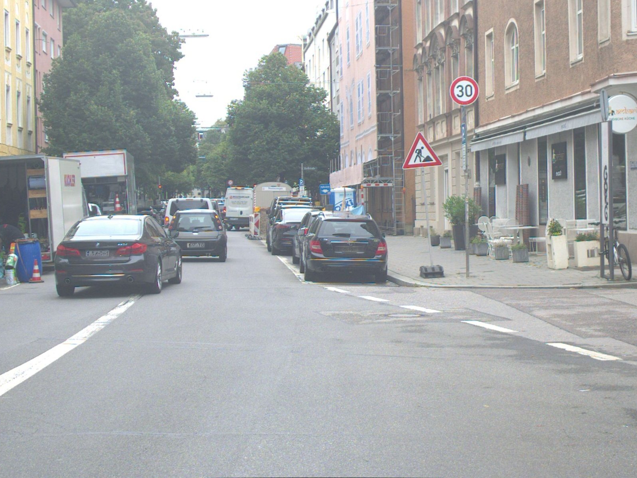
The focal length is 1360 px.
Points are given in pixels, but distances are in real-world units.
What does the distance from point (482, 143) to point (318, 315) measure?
28687 mm

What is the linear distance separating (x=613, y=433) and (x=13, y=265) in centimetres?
2479

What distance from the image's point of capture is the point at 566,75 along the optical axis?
115 ft

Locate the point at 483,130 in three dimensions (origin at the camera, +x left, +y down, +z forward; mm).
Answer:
(-5582, -3638, 46152)

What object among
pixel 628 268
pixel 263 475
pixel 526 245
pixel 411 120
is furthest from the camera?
pixel 411 120

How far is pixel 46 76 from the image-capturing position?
78.0m

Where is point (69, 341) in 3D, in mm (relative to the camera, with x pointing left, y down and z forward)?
(2959, 1217, 16221)

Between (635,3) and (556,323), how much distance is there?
11.7 metres

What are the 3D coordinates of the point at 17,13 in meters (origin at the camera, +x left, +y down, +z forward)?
(15.13, -11.25, 68.57)

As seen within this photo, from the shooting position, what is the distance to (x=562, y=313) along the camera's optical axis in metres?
19.1

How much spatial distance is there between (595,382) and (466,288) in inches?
533

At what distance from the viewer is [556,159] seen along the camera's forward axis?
37.0 meters

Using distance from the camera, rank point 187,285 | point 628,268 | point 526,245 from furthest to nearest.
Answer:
1. point 526,245
2. point 187,285
3. point 628,268

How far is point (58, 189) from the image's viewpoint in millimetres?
33451

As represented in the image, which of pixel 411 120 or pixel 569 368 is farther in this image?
pixel 411 120

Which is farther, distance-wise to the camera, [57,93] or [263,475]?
[57,93]

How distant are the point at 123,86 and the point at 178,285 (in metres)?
47.3

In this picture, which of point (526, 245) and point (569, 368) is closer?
point (569, 368)

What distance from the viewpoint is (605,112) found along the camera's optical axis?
30.1m

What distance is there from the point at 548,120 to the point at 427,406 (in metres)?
27.4

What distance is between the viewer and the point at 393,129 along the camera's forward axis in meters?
73.2

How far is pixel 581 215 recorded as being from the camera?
33.9 metres

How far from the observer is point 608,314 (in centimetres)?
1877
